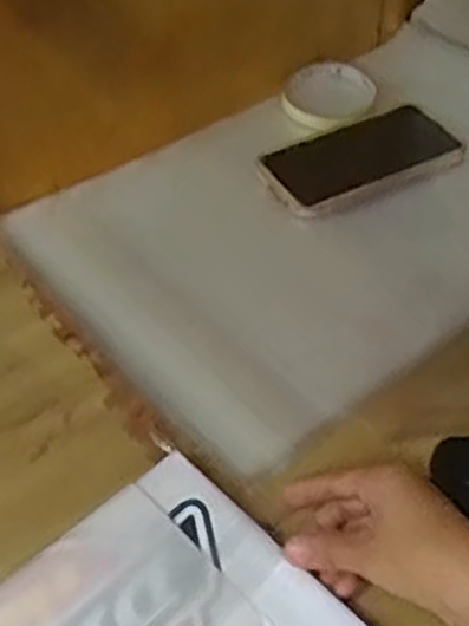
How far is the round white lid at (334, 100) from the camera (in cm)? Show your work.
Edges: (281, 95), (376, 95)
Real size parallel to the image plane ≈ 8.1 cm
Size in pixels = 376 − 281 = 95 px
Focal length ≈ 880 px
Depth = focal length × real size ÷ size in pixels = 880 × 8.1 ÷ 95 = 75.0 cm
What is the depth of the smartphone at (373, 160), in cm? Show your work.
Edges: (274, 193), (449, 131)
Real size parallel to the image plane ≈ 14.6 cm
Size in pixels = √((449 − 274)² + (193 − 131)²) = 186 px
Depth = focal length × real size ÷ size in pixels = 880 × 14.6 ÷ 186 = 69.1 cm
